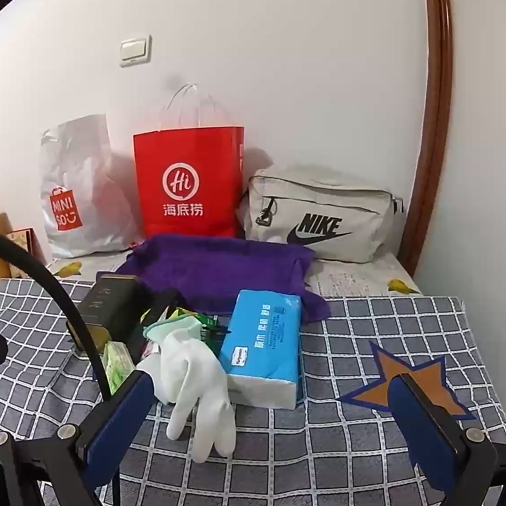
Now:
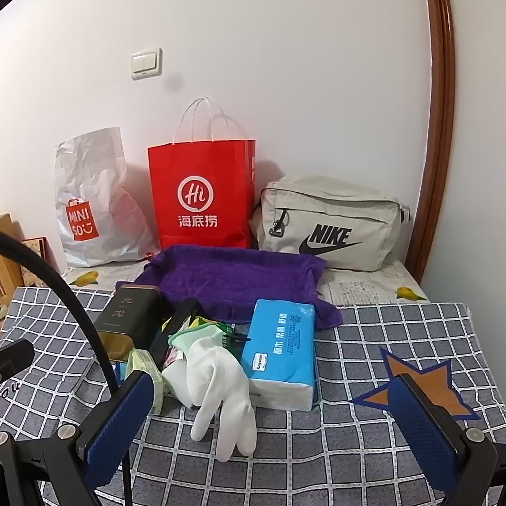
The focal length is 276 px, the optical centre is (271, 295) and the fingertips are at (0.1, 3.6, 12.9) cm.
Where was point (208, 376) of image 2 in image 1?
[183, 370]
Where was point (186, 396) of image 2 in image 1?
[162, 392]
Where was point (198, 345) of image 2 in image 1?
[172, 338]
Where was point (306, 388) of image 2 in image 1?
[289, 385]
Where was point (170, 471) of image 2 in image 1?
[145, 471]
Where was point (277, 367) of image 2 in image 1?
[258, 362]
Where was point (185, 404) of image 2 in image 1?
[161, 401]
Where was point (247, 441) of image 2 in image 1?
[226, 441]
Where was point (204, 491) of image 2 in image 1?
[180, 494]
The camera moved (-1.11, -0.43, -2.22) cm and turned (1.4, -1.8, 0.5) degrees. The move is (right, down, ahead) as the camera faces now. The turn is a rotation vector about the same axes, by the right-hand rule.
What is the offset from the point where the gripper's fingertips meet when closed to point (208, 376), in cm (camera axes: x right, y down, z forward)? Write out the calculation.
In image 1: (183, 370)
Lens distortion: too large to triangulate
Depth ≈ 26.8 cm
Right of the camera ≈ -6.4 cm
Down from the camera ≈ 8.3 cm
Offset = (right, down, depth) - fingertips = (-6.4, 8.3, 26.8) - (0.1, 3.6, 12.9) = (-6.5, 4.7, 13.9) cm
If I closed now, would that point be between the fingertips? no
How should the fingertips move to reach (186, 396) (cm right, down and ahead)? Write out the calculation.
In image 1: (162, 392)
Lens distortion: too large to triangulate
Depth ≈ 28.8 cm
Right of the camera ≈ -9.6 cm
Down from the camera ≈ 11.6 cm
Offset = (right, down, depth) - fingertips = (-9.6, 11.6, 28.8) - (0.1, 3.6, 12.9) = (-9.7, 8.0, 15.9) cm
If I closed now, would that point be between the fingertips? no
